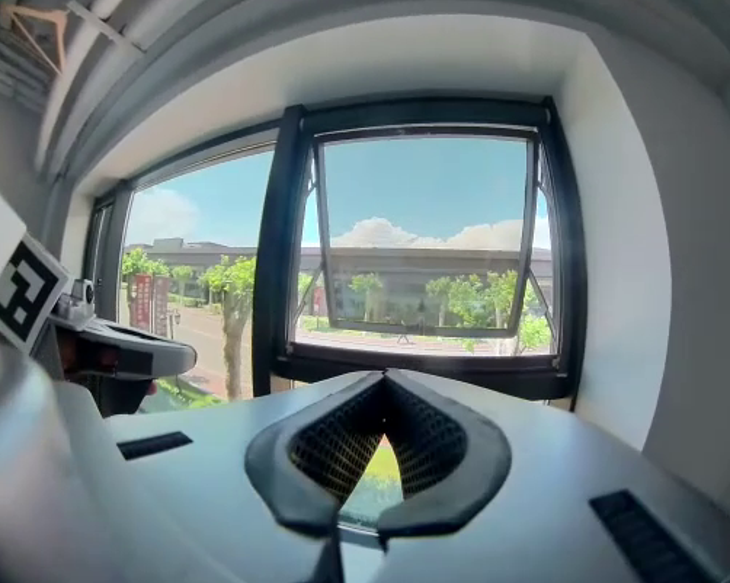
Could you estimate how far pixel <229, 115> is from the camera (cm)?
65.9cm.
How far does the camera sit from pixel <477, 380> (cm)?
52.9cm.
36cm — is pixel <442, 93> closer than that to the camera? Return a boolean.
False
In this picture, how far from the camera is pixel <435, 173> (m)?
0.664m.
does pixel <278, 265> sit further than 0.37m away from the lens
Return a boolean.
True
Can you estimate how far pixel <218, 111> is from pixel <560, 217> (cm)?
126.5cm.
